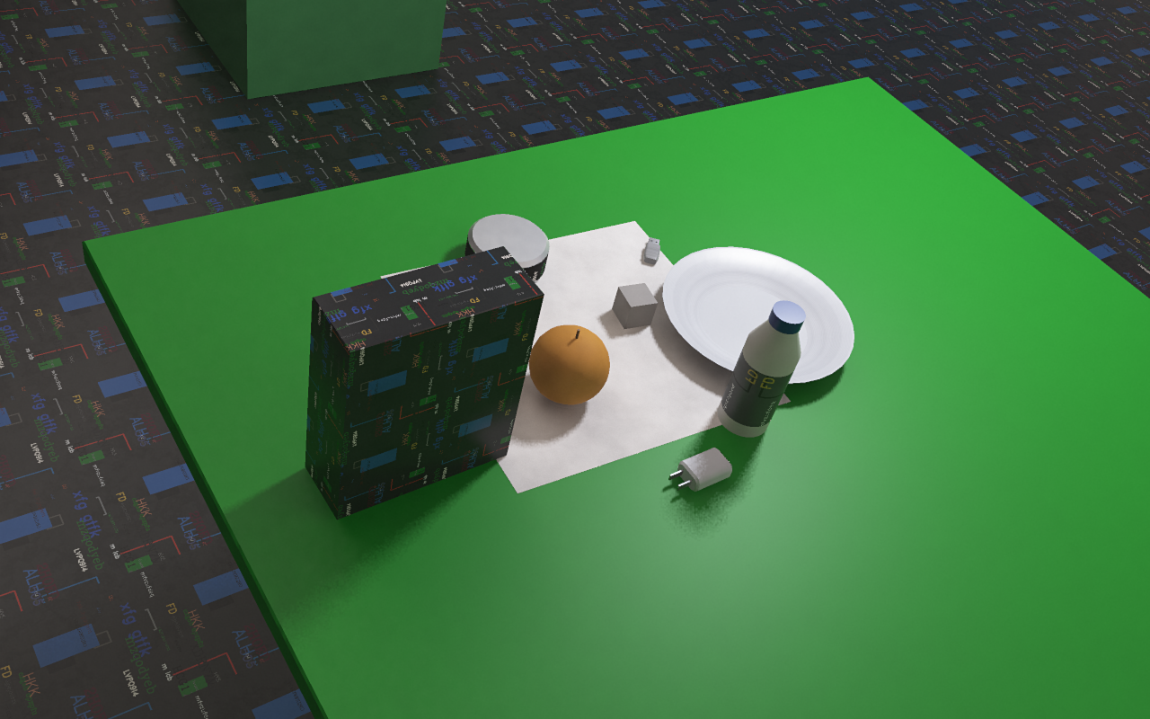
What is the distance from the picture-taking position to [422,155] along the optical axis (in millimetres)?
2734

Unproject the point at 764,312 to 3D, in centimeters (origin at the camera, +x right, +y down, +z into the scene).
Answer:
(20.2, -5.0, 120.0)

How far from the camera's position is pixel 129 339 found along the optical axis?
1.02 meters

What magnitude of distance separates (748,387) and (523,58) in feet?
7.58

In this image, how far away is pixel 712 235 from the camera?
1286 millimetres

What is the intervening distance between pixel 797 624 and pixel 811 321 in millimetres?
381

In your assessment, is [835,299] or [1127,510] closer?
[1127,510]

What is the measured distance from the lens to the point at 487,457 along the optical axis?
0.98 m

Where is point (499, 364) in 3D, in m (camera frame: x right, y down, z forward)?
(-0.059, 0.004, 0.892)

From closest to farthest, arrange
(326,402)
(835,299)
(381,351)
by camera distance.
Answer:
1. (381,351)
2. (326,402)
3. (835,299)

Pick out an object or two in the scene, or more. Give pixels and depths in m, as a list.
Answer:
- plug (703, 470): 1.004 m

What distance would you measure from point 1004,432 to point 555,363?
1.576ft

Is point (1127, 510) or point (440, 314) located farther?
point (1127, 510)

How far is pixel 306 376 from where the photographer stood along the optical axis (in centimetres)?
101.6

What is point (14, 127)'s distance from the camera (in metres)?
2.51

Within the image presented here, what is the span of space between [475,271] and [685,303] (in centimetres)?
36.6

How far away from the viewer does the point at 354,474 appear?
88.2 centimetres

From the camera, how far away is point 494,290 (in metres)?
0.85
